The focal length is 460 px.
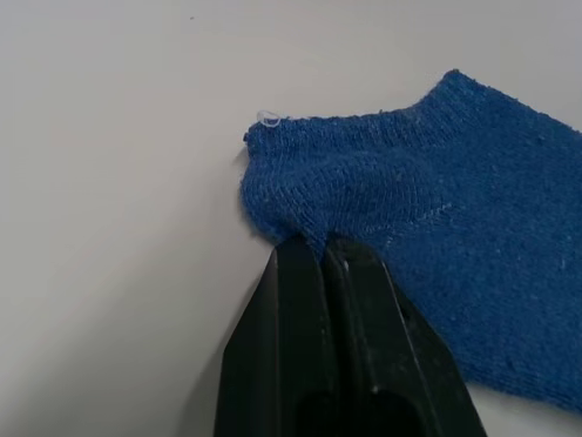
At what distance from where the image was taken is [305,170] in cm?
10.4

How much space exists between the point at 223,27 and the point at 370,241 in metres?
0.105

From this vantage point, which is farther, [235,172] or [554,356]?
[235,172]

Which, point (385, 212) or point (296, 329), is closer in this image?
point (296, 329)

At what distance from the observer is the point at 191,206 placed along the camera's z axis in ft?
0.351

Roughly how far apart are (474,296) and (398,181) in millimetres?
29

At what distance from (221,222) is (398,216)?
0.129 feet

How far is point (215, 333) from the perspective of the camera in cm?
9.0

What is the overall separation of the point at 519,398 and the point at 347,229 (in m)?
0.044

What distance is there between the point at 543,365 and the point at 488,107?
7.1 cm

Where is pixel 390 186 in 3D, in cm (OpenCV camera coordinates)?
(2.2, -0.7, 10.5)

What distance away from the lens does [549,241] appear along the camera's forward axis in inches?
4.16

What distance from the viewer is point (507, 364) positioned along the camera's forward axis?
88 mm

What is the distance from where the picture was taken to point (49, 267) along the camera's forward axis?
0.096 m

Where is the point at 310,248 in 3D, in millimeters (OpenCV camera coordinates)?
(3, 6, 88)

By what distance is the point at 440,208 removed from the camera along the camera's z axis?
108 mm

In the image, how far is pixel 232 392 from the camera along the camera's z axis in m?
0.061

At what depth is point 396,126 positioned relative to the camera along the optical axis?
12.1 cm

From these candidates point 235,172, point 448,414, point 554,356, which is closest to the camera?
point 448,414

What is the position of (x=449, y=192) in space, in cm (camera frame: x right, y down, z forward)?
(3.7, -0.6, 11.1)

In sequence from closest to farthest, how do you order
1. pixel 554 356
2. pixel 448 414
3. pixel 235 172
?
pixel 448 414 → pixel 554 356 → pixel 235 172

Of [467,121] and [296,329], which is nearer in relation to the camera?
[296,329]
